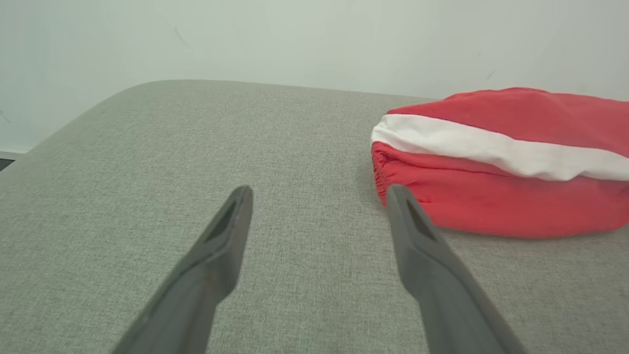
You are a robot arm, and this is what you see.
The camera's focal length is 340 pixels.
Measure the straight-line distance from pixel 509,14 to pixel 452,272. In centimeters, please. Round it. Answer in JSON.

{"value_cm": 65}

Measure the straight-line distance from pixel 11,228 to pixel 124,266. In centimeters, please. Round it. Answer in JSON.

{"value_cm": 10}

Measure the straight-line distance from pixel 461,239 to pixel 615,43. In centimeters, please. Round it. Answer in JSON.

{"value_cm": 61}

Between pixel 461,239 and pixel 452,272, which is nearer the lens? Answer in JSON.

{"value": "pixel 452,272"}

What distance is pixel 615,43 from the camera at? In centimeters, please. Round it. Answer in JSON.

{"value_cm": 57}

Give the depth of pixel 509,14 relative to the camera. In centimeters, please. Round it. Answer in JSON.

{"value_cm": 56}

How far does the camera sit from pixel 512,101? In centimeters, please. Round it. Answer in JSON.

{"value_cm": 25}

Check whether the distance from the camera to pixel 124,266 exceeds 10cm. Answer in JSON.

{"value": true}

